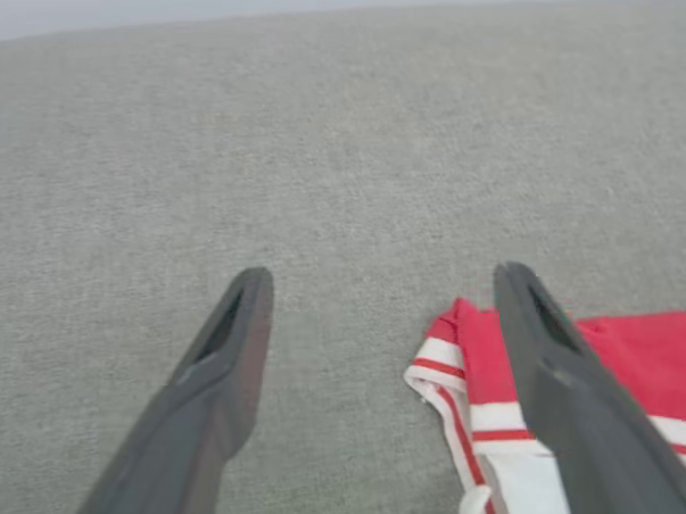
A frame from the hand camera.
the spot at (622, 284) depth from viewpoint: 24.7 cm
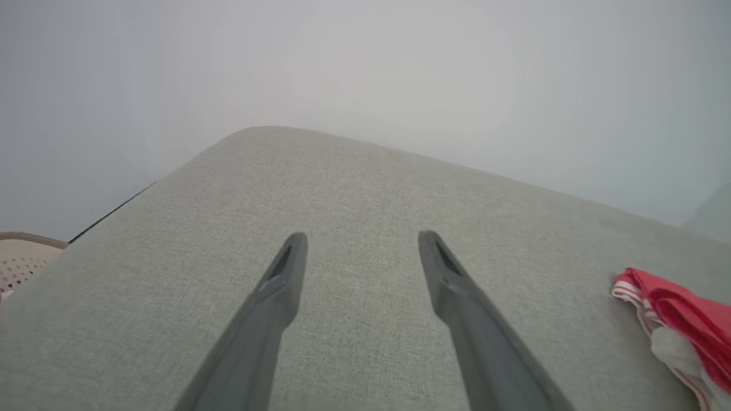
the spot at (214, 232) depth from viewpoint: 25.6 cm
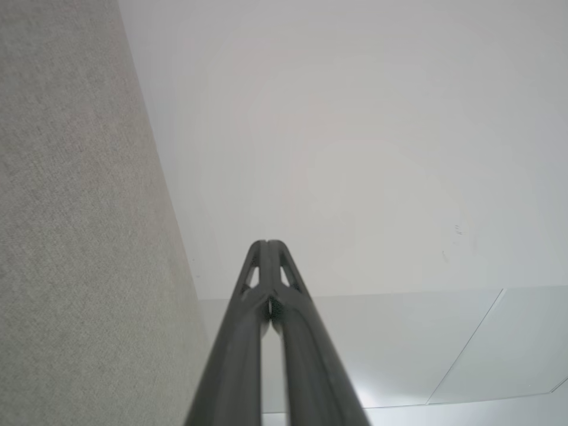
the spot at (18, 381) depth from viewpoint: 15.4 cm
